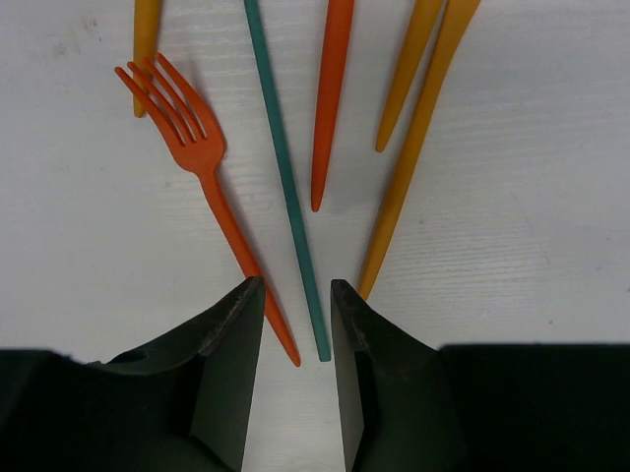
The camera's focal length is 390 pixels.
Question: The surface at (x=147, y=399) vs the surface at (x=238, y=294), which is nearer the lens?
Answer: the surface at (x=147, y=399)

Question: Check whether the distance from the camera to the surface at (x=169, y=307) exceeds 5 inches.
Answer: yes

Question: How far is the surface at (x=292, y=178) from where the picture was taken? Answer in inches.
Answer: 6.3 inches

Question: Ranking the surface at (x=177, y=80) and the surface at (x=113, y=347) by distance from the camera, which comes out farther?
Answer: the surface at (x=113, y=347)

Question: How far from the camera would you say the surface at (x=144, y=363) is? Answer in inches.
Answer: 2.6 inches

Question: What's the spatial distance between the surface at (x=147, y=399) and the surface at (x=177, y=80)? Answer in inches.
Answer: 4.7 inches

Question: Let me check the distance from the surface at (x=144, y=363) to the surface at (x=292, y=178). Answer in inches.
Answer: 4.2 inches

